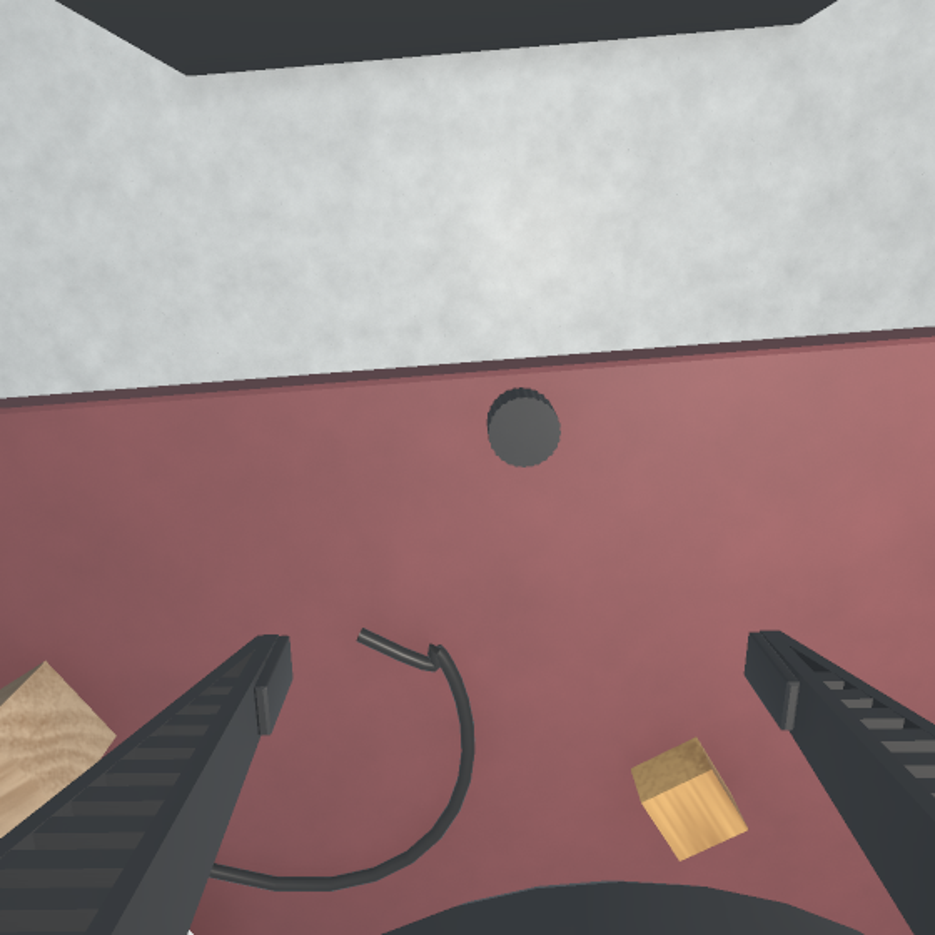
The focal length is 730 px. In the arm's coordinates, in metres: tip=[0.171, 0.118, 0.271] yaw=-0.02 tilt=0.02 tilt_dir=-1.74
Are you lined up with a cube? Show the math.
Cube: at (44, 742)
Spot straight below the gripper: (487, 417)
Offset right in the picture: about -0.193 m
Offset up in the picture: about -0.136 m
Picture right, in the arm's axes = (cos(yaw), sin(yaw)) = (cos(-0.02), sin(-0.02)) = (1.000, -0.020)
Picture up, in the arm's axes = (-sin(yaw), cos(yaw)) = (0.020, 1.000)
Move = offset right * picture right + offset up * picture up = -0.193 * (1.000, -0.020) + (-0.136) * (0.020, 1.000) = (-0.196, -0.132) m
Target = tip + move = (0.171, 0.118) + (-0.196, -0.132) = (-0.025, -0.014) m
Distance to move = sqrt((-0.196)^2 + (-0.132)^2) = 0.236 m
Lined up (within 0.02 m)? 0.236 >= 0.02, so no
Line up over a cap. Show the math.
Cap: at (523, 428)
Spot straight below the gripper: (487, 417)
Offset right in the picture: about 0.014 m
Offset up in the picture: about 0.000 m
Picture right, in the arm's axes = (cos(yaw), sin(yaw)) = (cos(-0.02), sin(-0.02)) = (1.000, -0.020)
Picture up, in the arm's axes = (-sin(yaw), cos(yaw)) = (0.020, 1.000)
Move = offset right * picture right + offset up * picture up = 0.014 * (1.000, -0.020) + 0.000 * (0.020, 1.000) = (0.014, 0.000) m
Target = tip + move = (0.171, 0.118) + (0.014, 0.000) = (0.185, 0.118) m
Distance to move = sqrt(0.014^2 + 0.000^2) = 0.014 m
Lined up already (within 0.02 m)? 0.014 < 0.02, so yes
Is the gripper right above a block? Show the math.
Block: at (688, 798)
Spot straight below the gripper: (487, 417)
Offset right in the picture: about 0.094 m
Offset up in the picture: about -0.177 m
Picture right, in the arm's axes = (cos(yaw), sin(yaw)) = (cos(-0.02), sin(-0.02)) = (1.000, -0.020)
Picture up, in the arm's axes = (-sin(yaw), cos(yaw)) = (0.020, 1.000)
Move = offset right * picture right + offset up * picture up = 0.094 * (1.000, -0.020) + (-0.177) * (0.020, 1.000) = (0.090, -0.179) m
Target = tip + move = (0.171, 0.118) + (0.090, -0.179) = (0.261, -0.061) m
Distance to move = sqrt(0.090^2 + (-0.179)^2) = 0.200 m
Lined up (within 0.02 m)? 0.200 >= 0.02, so no
